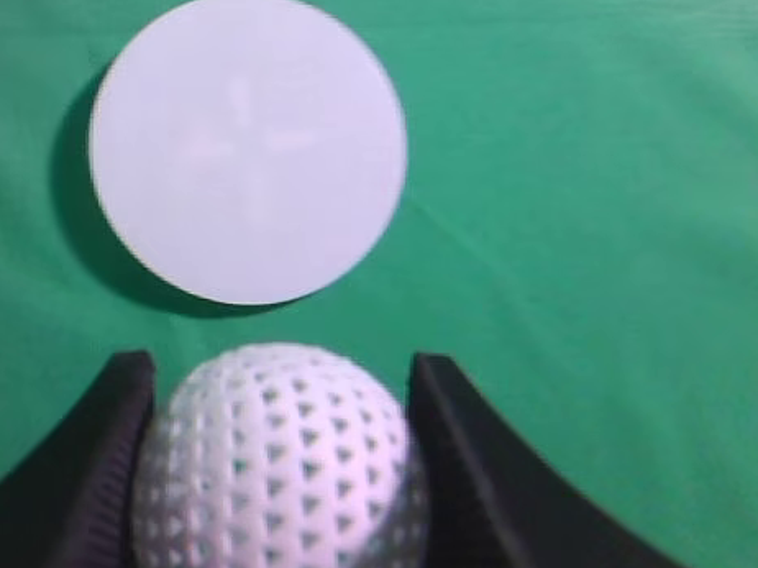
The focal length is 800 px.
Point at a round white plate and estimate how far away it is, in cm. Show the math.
Location: (248, 146)
Edges: (136, 36), (360, 260)
Apparent size = sqrt((360 - 136)**2 + (260 - 36)**2) = 317 px
True size ~ 12.6 cm
Depth = focal length * true size / apparent size = 800 * 12.6 / 317 = 31.8 cm
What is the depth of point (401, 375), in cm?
29.6
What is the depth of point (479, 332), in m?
0.294
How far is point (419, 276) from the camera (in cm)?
30.1
